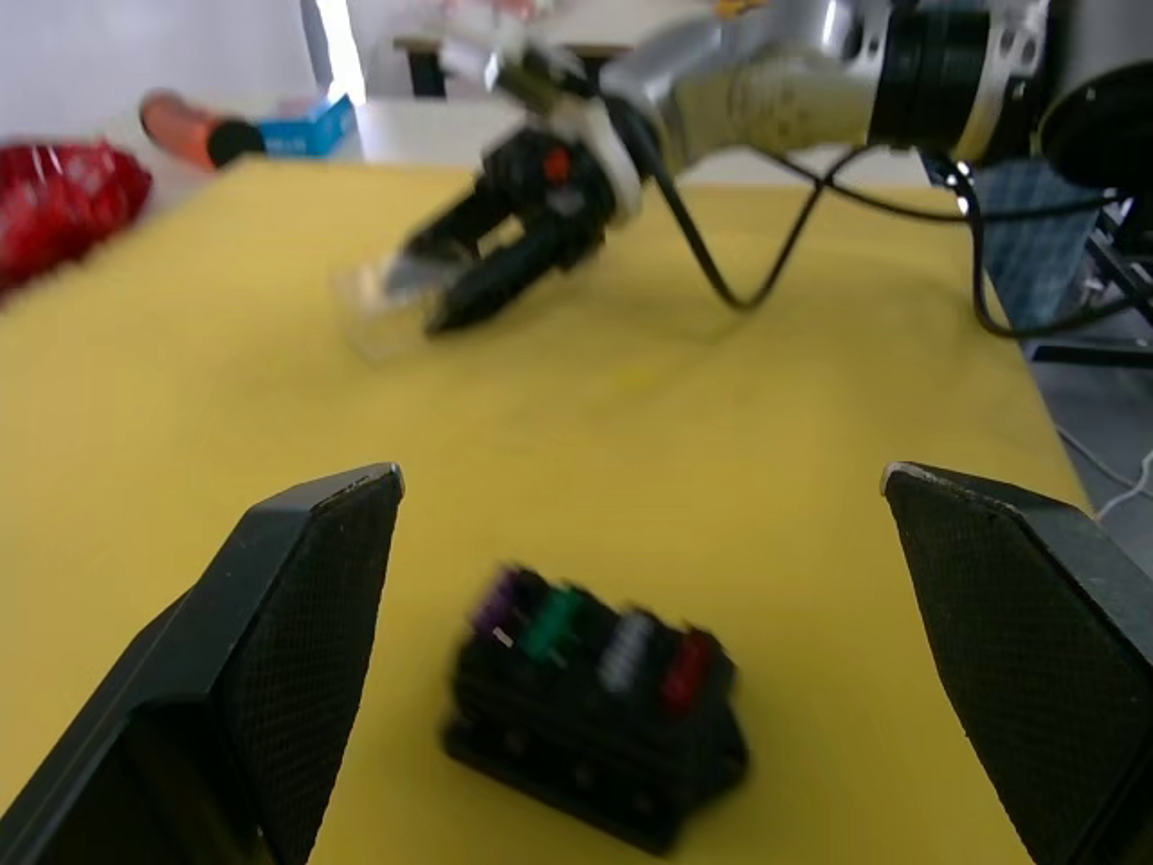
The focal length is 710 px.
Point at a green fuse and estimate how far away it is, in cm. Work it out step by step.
Pixel: (550, 626)
Opposite edges: (531, 658), (574, 590)
Span in the image = sqrt((574 - 531)**2 + (658 - 590)**2) = 80 px
Physical span ~ 2.1 cm
Distance from the camera = focal length * physical span / span in the image = 710 * 2.1 / 80 = 18.6 cm
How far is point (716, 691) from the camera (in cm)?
16.7
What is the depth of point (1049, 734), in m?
0.067
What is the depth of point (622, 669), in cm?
16.8
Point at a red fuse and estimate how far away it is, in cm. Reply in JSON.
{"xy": [690, 665], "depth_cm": 16.7}
